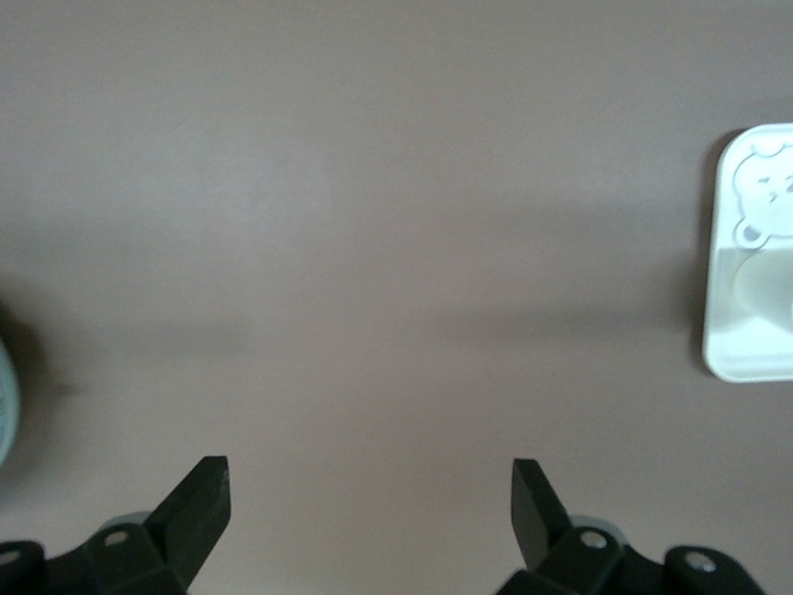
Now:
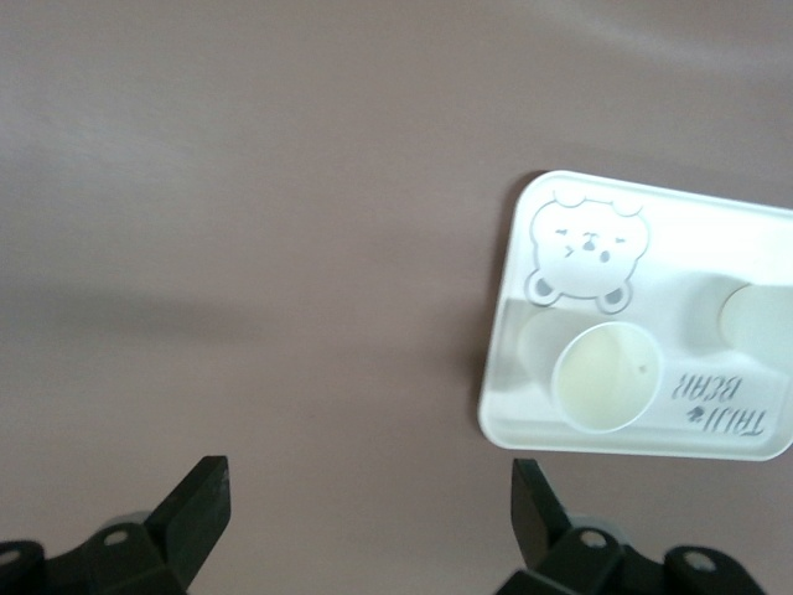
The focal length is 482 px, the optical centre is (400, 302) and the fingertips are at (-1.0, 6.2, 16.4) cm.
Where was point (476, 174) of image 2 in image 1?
[677, 144]
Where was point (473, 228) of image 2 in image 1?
[677, 192]
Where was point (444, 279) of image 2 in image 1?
[657, 241]
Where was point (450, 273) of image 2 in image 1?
[662, 235]
